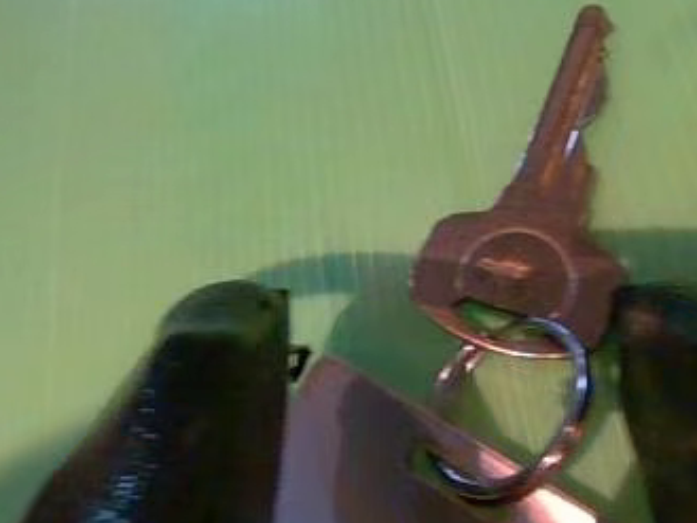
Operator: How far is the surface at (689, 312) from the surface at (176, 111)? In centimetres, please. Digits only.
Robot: 10.2
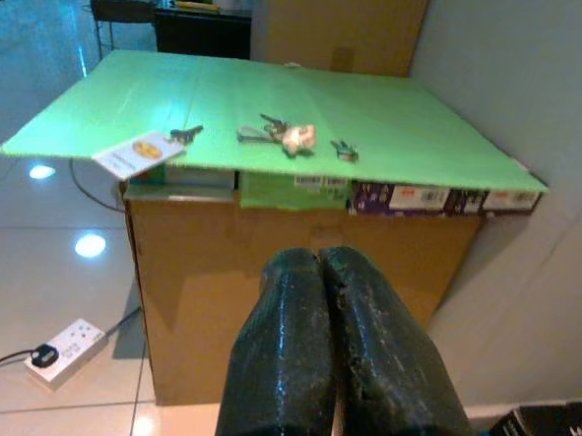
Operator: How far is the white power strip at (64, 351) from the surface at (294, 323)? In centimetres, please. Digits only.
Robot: 91.8
